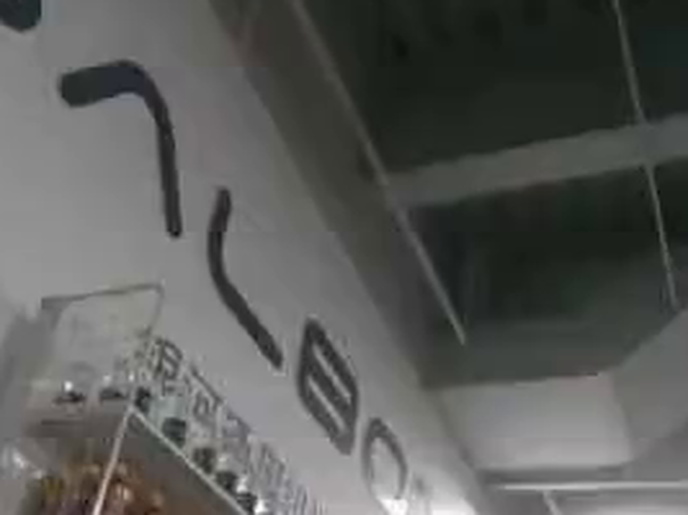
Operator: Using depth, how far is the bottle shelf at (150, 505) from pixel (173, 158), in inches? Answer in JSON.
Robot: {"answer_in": 49.0}
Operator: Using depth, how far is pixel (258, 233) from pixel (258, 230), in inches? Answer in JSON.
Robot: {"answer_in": 0.4}
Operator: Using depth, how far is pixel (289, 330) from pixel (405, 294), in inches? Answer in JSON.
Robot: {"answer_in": 60.3}
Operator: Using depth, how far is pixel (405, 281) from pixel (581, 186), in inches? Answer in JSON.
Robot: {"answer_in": 41.4}
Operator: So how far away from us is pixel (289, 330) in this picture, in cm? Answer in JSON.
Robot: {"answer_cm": 338.4}
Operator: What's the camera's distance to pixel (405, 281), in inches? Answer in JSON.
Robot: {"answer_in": 190.6}
